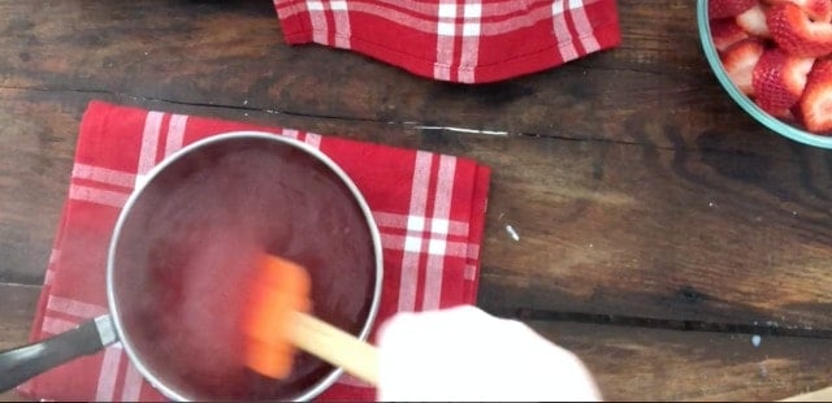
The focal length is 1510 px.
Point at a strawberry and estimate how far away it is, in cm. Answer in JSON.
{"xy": [779, 81], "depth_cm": 105.7}
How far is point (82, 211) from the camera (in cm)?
105.7
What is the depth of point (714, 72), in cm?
108.4
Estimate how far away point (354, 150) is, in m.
1.07
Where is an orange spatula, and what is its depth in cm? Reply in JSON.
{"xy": [295, 325], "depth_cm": 96.4}
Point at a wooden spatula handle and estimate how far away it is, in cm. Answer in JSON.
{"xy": [334, 346], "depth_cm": 93.1}
